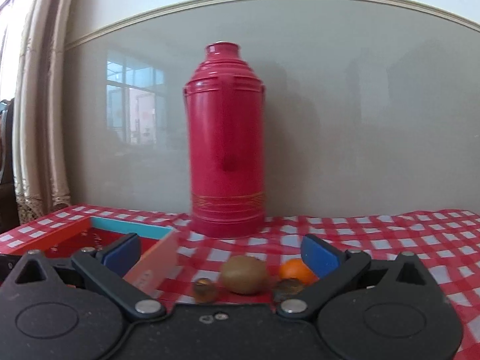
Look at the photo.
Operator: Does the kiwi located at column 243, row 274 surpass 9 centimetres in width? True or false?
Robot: false
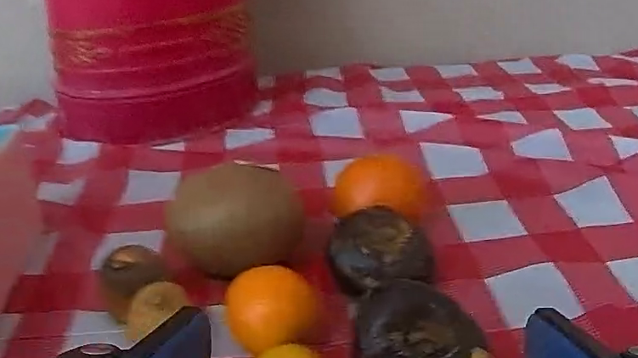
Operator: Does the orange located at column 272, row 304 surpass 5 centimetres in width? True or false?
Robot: false
